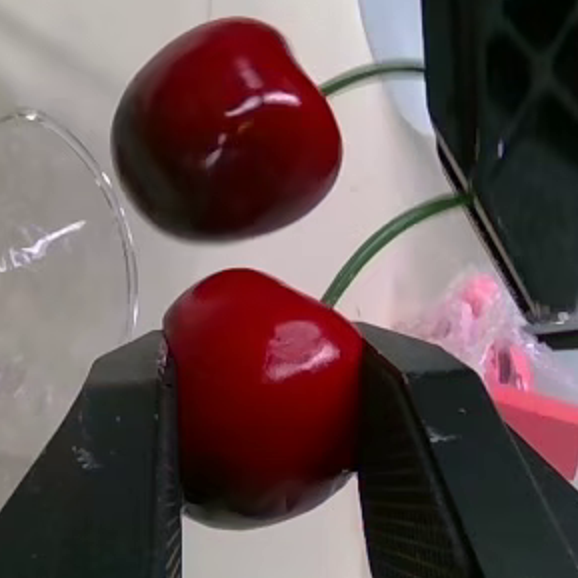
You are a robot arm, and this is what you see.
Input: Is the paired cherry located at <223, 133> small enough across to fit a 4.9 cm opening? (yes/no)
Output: yes
